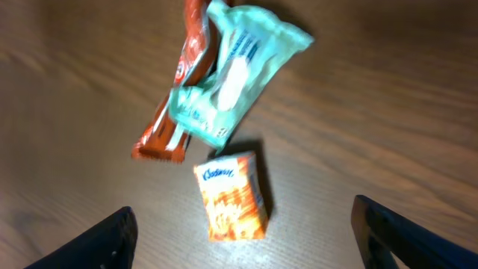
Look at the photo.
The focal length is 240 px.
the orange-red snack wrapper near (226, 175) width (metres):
0.049
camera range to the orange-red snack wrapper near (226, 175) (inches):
7.9
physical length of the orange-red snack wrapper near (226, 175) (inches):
2.9
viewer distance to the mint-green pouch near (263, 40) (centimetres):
17.9
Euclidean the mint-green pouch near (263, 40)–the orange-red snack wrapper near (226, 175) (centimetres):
11.0
